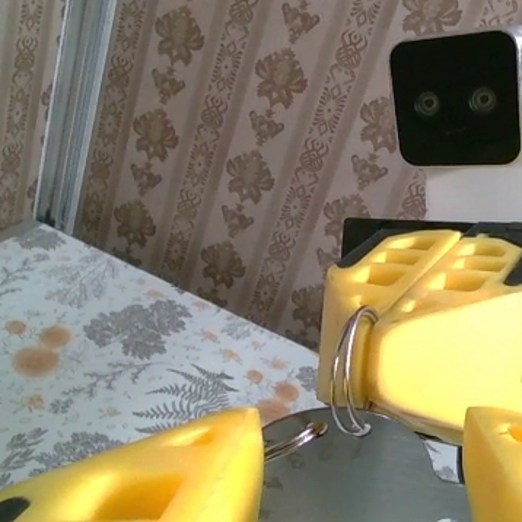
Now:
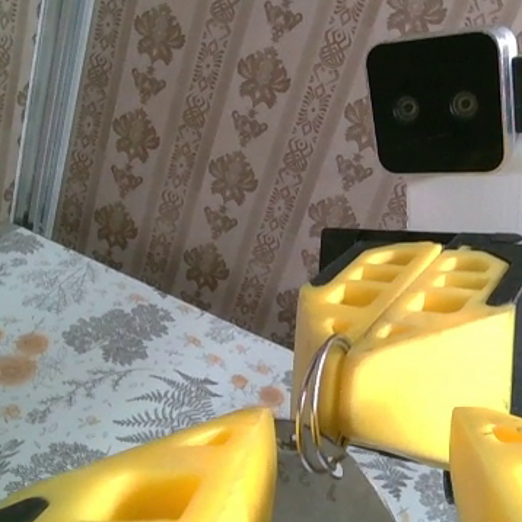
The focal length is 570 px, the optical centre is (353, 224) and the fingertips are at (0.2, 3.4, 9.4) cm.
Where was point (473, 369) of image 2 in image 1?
[490, 345]
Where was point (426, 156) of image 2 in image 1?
[445, 150]
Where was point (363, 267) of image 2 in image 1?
[387, 251]
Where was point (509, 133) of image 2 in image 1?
out of view
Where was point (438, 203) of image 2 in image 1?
[456, 194]
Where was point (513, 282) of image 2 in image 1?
out of view
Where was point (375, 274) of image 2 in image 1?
[398, 258]
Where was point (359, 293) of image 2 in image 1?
[384, 274]
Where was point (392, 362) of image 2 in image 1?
[417, 334]
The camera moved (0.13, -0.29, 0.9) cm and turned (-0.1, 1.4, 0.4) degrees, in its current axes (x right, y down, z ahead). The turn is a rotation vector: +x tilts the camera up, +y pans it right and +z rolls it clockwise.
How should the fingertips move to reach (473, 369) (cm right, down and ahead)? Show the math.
In image 1: (490, 345)
Lens distortion: small
Corrected for the turn = (490, 345) rotated by (0.1, -1.4, -0.4) degrees = (476, 342)
Shift in y = 342 - 369 = -27 px
Pixels from centre = 342 - 224 = 118 px
Depth = (focal length · move down - pixels from centre · move ahead) / shift = (570 · (-0.29) - 118 · 0.9) / (-27) = (-165.3 - 106.2) / (-27) = -271.5 / (-27) = 10.1 cm
Right of the camera = (x - centre x) · depth / focal length = (473 - 353) · 10.1 / 570 = 2.1 cm
Down from the camera = (y - centre y) · depth / focal length = (369 - 224) · 10.1 / 570 = 2.6 cm
From the fingertips = (right, down, depth) - fingertips = (2.1, 2.6, 10.1) - (0.2, 3.4, 9.4) = (1.9, -0.8, 0.7) cm
Between the fingers? maybe
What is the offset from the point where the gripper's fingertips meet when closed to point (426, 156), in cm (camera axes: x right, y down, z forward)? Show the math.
In image 1: (445, 150)
Lens distortion: small
Corrected for the turn = (445, 150) rotated by (0.1, -1.4, -0.4) degrees = (430, 149)
Shift in y = 149 - 156 = -7 px, too small to triangulate
Depth by eye ≈ 18.0 cm
Right of the camera = (x - centre x) · depth / focal length = (426 - 353) · 18.0 / 570 = 2.3 cm
Down from the camera = (y - centre y) · depth / focal length = (156 - 224) · 18.0 / 570 = -2.1 cm
From the fingertips = (right, down, depth) - fingertips = (2.3, -2.1, 18.0) - (0.2, 3.4, 9.4) = (2.1, -5.5, 8.6) cm
Between the fingers? no
